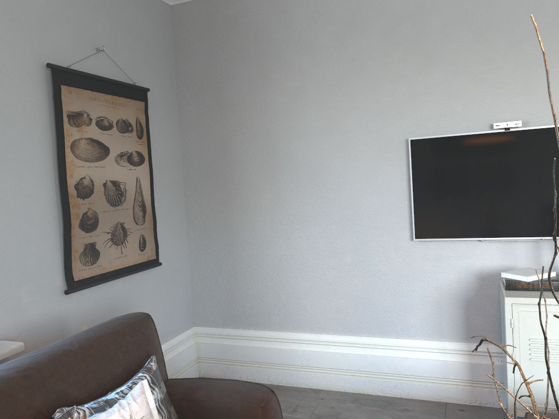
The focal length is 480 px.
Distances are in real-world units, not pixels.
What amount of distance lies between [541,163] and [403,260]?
3.04 ft

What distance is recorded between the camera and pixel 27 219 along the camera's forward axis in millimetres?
2240

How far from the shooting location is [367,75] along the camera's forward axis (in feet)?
9.66

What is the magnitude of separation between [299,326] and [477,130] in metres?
1.65

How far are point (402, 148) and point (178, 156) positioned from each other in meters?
1.55

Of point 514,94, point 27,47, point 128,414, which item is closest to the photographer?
point 128,414

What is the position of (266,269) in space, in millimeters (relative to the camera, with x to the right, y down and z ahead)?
(-87, 430, 3282)

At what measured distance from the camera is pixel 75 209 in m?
2.46

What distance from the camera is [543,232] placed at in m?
2.62

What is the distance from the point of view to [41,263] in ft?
7.56

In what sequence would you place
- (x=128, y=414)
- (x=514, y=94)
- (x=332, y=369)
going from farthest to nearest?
(x=332, y=369) → (x=514, y=94) → (x=128, y=414)

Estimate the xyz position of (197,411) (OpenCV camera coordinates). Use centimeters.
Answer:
(-32, 81, 192)

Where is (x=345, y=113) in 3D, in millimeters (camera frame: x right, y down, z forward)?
(412, -579, 3009)

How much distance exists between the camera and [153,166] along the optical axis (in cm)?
315

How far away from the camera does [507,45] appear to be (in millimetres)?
2655

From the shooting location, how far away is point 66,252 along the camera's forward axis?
2.42m

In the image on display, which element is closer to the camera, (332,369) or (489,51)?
(489,51)

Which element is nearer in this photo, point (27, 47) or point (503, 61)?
point (27, 47)

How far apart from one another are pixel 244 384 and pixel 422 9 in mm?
2262

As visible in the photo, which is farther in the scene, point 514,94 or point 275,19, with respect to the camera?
point 275,19

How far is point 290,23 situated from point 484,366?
7.84ft

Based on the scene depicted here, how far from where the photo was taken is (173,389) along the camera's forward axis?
2020 mm

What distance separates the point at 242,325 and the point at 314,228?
0.88 meters
